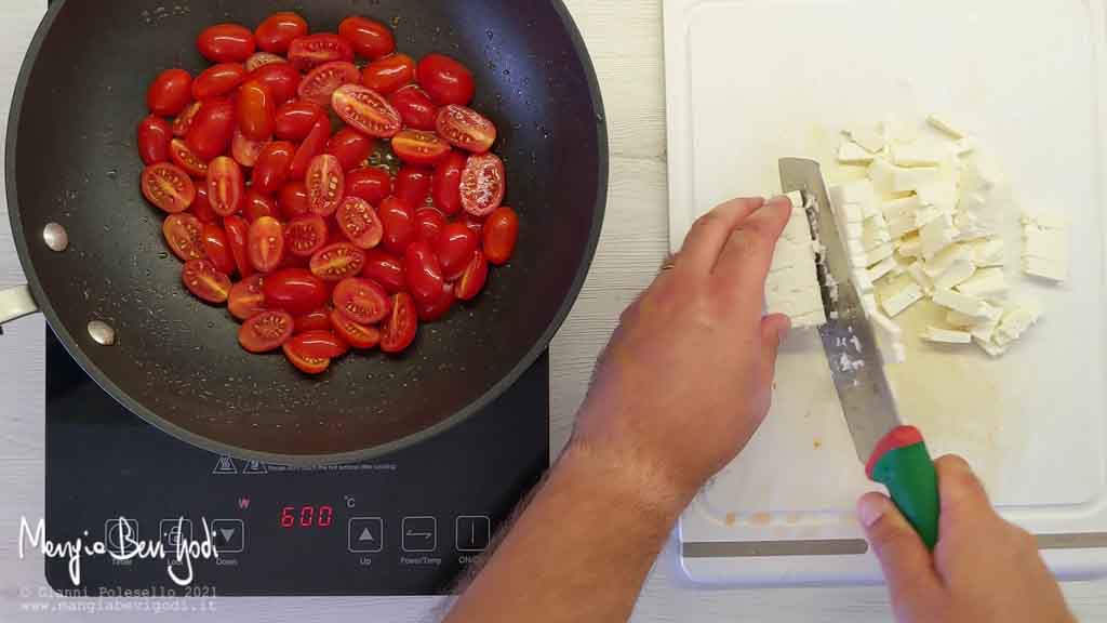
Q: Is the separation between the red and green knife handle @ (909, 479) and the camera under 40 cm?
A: No
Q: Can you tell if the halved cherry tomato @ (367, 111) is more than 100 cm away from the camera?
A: No
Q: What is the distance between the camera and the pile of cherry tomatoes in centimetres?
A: I'd say 70.2 cm.
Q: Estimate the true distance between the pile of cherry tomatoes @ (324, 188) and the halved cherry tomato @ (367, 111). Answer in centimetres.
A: Approximately 4.8 cm.
